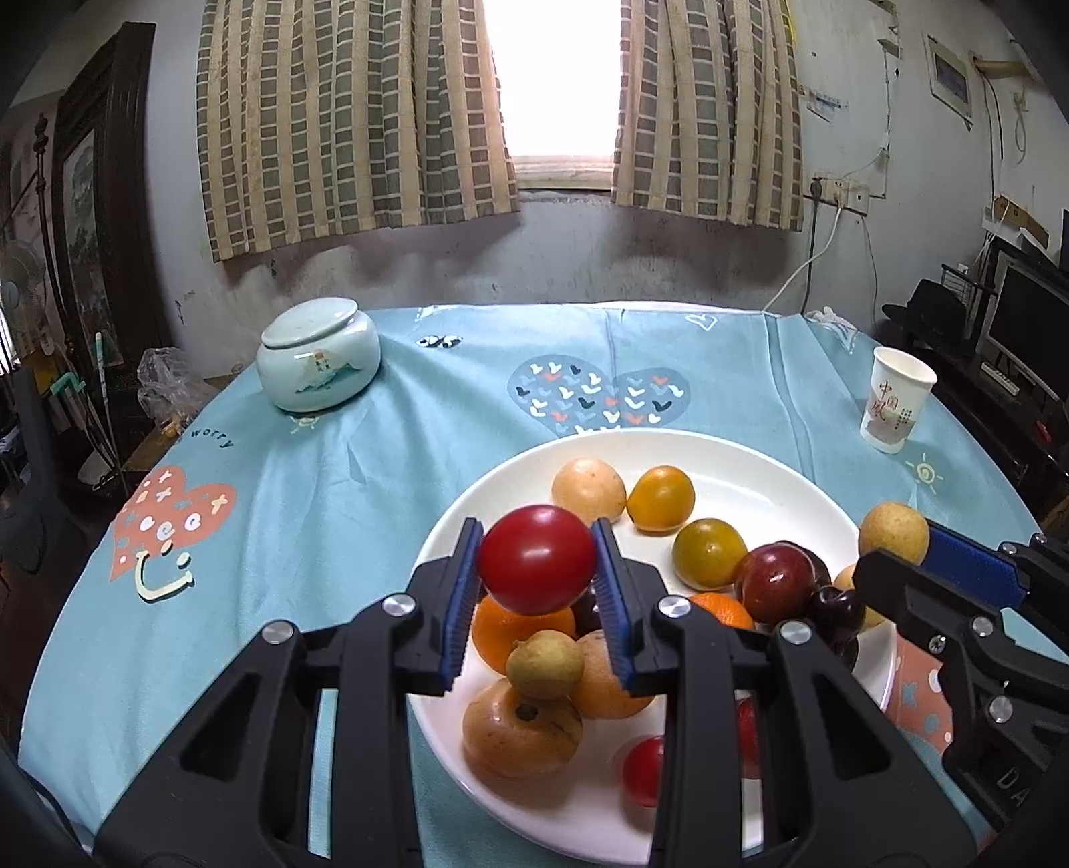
Which is nearer to the camera, would you say: the white plate or the pale green lidded jar?
Answer: white plate
For my lab report, what is the width of the red tomato, in m? Number only.
Answer: 0.032
Which object has the greater depth, the red tomato or the blue tablecloth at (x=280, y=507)?
Answer: blue tablecloth
